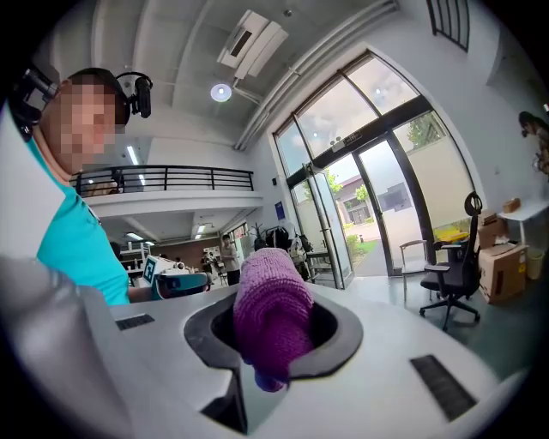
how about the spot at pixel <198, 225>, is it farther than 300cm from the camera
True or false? true
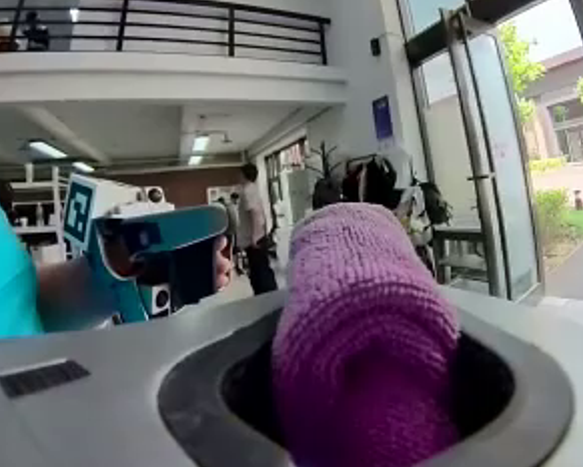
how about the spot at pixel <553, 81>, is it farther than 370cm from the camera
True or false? false
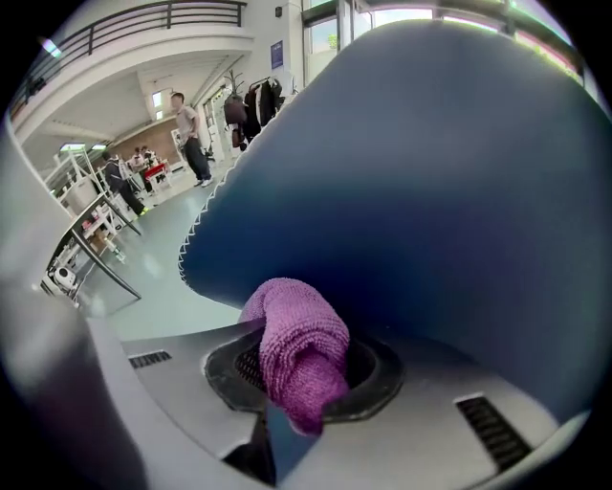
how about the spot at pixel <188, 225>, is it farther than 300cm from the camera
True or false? false
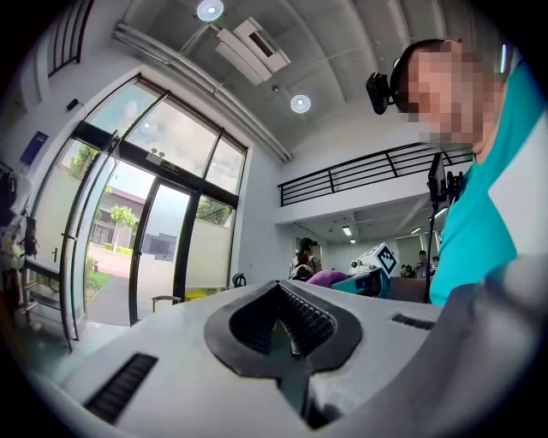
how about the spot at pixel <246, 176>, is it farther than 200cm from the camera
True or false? true
